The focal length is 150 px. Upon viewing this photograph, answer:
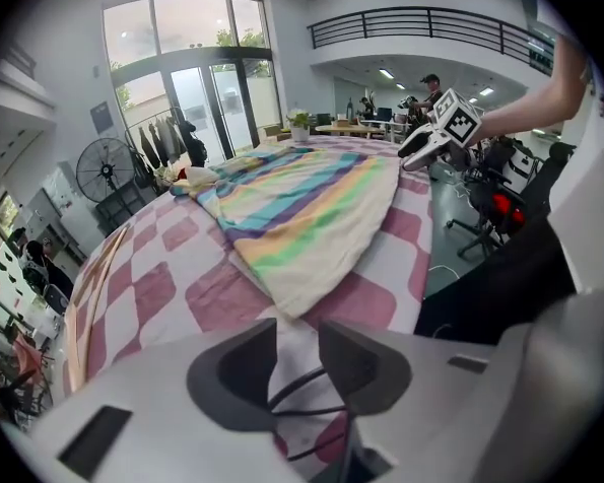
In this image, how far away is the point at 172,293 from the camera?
135mm

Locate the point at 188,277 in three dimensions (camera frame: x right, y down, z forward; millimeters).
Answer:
(-132, 42, 151)

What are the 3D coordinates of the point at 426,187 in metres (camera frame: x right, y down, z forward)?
(0.251, -0.110, 0.253)

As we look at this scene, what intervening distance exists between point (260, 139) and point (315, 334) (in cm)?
429.8

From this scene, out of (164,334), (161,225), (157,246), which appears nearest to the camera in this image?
(164,334)

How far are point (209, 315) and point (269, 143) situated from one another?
570mm

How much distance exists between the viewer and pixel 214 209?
22.6 centimetres

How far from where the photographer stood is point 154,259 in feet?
0.580

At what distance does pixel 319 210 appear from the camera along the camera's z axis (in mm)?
206

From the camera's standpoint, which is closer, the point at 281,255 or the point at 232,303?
the point at 232,303

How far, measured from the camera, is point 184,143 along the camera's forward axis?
2061mm

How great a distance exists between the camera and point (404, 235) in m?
0.168

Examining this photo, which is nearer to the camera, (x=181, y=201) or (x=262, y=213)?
(x=262, y=213)

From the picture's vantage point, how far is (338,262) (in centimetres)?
14.4

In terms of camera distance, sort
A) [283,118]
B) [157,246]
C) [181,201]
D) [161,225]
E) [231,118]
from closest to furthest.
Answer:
[157,246] < [161,225] < [181,201] < [231,118] < [283,118]

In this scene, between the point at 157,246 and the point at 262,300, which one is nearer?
the point at 262,300

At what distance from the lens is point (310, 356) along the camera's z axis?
0.097 meters

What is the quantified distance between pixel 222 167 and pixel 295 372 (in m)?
0.426

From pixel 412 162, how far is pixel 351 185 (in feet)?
0.581

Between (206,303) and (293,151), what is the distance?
48.6 cm

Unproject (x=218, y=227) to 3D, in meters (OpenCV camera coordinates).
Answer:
(-0.124, -0.021, 0.211)

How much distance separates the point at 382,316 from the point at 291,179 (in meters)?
0.278

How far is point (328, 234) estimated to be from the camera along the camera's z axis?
17.2cm
